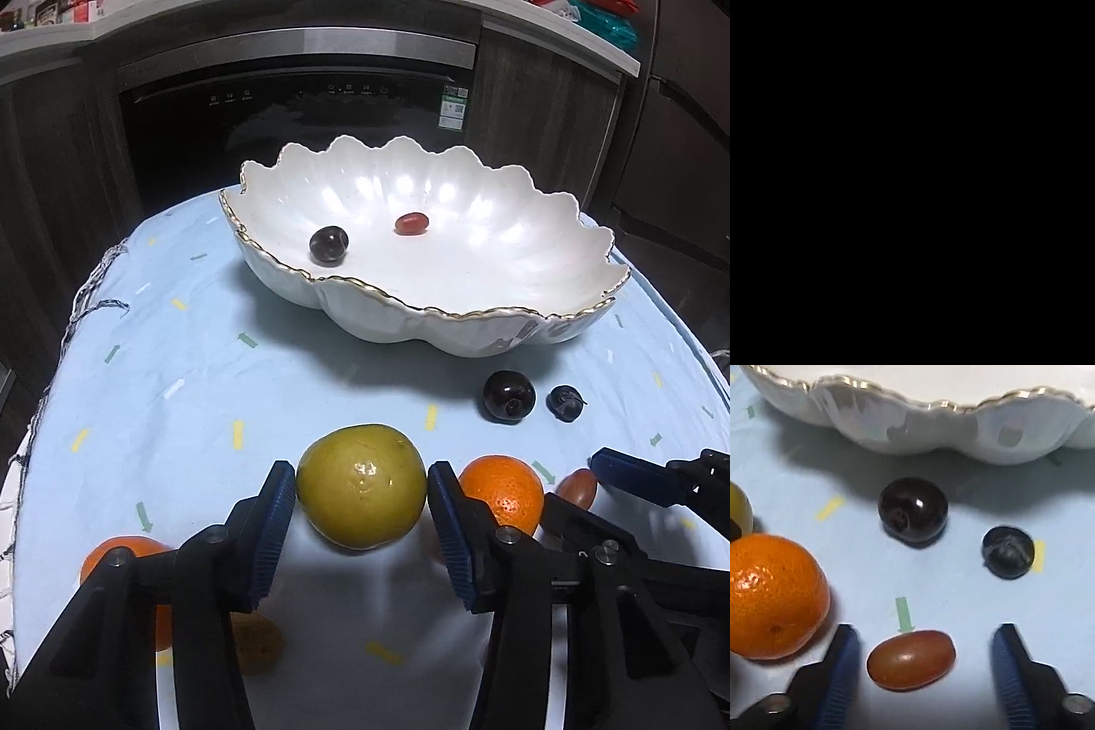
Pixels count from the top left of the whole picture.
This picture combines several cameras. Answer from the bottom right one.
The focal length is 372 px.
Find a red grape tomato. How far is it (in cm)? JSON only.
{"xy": [911, 659], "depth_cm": 11.0}
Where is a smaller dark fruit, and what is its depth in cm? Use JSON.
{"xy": [1008, 550], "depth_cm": 13.7}
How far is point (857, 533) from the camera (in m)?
0.156
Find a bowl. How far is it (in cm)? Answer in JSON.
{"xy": [980, 432], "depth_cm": 12.1}
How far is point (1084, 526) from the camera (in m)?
0.154
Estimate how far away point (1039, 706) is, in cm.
7.8
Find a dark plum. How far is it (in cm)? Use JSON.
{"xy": [912, 511], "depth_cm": 14.1}
